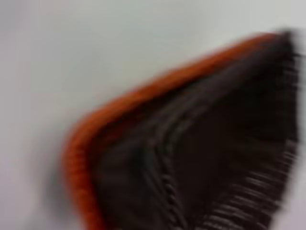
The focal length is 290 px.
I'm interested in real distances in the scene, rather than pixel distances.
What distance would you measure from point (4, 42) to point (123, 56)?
0.103 meters

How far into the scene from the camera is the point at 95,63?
268 mm

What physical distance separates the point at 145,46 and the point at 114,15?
0.147 feet

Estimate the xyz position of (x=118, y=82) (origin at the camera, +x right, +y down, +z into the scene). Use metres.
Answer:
(-0.037, -0.032, 0.285)

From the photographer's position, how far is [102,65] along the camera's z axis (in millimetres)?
272

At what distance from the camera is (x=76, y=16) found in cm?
25.0

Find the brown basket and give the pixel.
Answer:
[206,163]

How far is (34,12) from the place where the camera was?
0.779 ft

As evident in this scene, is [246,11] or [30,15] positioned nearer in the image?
[30,15]

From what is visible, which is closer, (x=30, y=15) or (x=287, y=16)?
(x=30, y=15)

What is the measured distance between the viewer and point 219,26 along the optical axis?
0.345m

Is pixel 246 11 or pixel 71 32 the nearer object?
pixel 71 32

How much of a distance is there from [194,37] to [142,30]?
0.071m

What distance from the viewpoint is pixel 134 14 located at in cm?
27.8

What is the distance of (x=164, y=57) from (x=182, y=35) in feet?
0.106

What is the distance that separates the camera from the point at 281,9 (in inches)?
15.46

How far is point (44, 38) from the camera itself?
0.243 m

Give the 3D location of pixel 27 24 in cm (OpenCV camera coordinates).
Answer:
(-10.4, -7.3, 23.6)
